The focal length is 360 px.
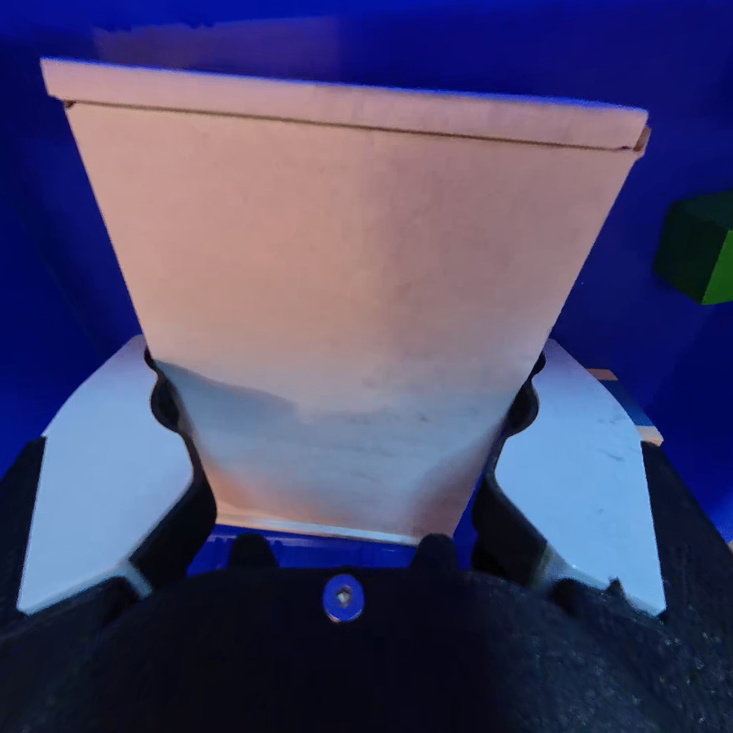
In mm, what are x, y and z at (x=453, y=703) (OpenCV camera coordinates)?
(10, 38, 44)

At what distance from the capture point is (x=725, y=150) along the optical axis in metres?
0.112

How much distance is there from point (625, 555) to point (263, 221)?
9.0 centimetres

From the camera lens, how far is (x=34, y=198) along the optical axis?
0.120m

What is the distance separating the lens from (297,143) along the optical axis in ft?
0.213

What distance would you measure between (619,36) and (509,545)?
0.420ft

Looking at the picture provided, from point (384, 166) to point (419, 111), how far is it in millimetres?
10

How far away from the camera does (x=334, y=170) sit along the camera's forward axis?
2.68 inches

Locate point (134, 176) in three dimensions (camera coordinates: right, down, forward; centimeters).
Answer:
(-4.7, -3.9, 6.9)

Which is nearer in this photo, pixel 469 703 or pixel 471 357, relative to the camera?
pixel 469 703

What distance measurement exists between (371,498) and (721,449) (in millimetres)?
136

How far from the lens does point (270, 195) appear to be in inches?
2.80

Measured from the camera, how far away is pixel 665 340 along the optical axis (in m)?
0.156

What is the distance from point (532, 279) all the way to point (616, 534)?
0.167ft

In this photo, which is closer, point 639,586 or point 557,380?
point 639,586

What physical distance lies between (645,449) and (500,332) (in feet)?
0.126

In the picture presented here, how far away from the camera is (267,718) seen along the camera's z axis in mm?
41

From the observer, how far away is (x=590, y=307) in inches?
5.80

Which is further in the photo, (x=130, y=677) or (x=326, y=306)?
(x=326, y=306)

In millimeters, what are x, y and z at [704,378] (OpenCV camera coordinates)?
(134, 4, 153)

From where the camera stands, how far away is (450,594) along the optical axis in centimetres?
5.3
